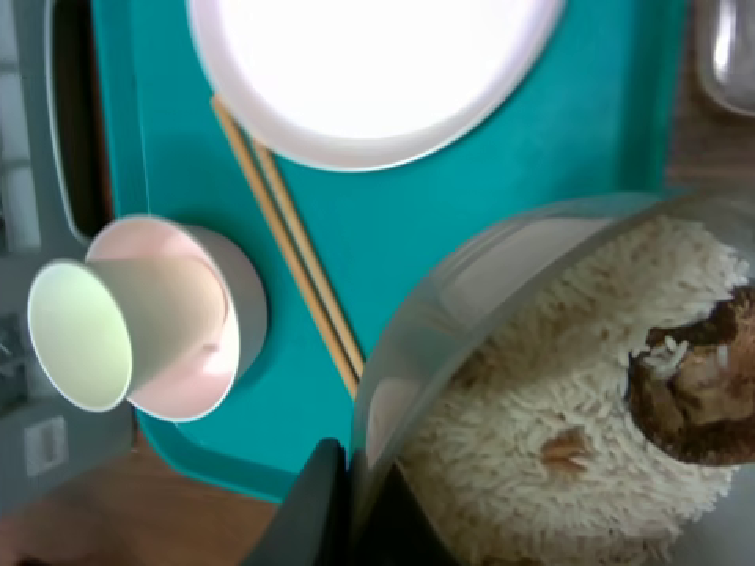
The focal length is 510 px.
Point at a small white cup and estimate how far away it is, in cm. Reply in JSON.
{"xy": [125, 313], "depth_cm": 23.8}
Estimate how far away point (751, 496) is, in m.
0.104
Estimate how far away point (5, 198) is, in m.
0.290
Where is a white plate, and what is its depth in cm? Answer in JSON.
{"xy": [356, 80], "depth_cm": 25.3}
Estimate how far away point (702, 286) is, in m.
0.099
